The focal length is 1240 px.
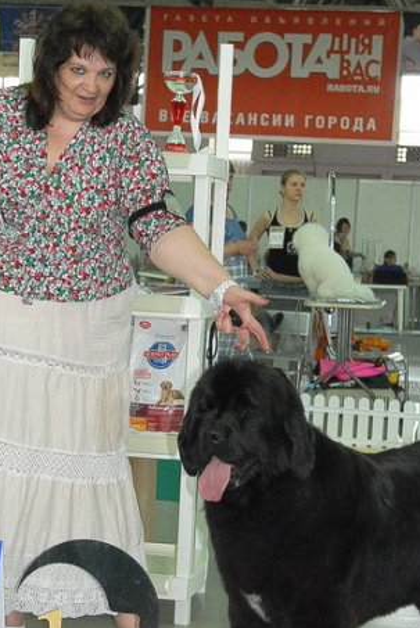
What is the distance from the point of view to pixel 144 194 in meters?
2.82

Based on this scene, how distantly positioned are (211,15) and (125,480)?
36.4 feet

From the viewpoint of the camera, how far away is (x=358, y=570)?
2.77 metres

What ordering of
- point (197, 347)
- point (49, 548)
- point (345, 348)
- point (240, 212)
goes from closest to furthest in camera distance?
point (49, 548) → point (197, 347) → point (345, 348) → point (240, 212)

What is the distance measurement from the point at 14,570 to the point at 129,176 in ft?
3.15

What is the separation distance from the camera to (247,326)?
2565 mm

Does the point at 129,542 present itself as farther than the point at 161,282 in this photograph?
No

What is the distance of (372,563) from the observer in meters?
2.81

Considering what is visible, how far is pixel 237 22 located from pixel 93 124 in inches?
437

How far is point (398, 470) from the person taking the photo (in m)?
2.97

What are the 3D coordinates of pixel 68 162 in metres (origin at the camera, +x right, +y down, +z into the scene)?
(-0.32, -0.34, 2.78)

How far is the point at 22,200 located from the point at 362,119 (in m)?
10.8

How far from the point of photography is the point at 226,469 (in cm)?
256

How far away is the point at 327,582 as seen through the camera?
2.68m

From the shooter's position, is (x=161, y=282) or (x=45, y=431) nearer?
(x=45, y=431)

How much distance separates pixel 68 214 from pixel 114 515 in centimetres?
75

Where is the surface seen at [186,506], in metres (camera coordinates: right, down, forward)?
(-0.07, 0.60, 3.84)

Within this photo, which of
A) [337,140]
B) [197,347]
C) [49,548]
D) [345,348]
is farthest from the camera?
[337,140]

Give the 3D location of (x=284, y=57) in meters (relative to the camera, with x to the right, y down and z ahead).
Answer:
(0.81, -2.78, 13.44)

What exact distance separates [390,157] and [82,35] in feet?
69.3

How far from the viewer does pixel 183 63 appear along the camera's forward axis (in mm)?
13608

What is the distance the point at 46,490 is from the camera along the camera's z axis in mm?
2894

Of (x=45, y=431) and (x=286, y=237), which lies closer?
(x=45, y=431)
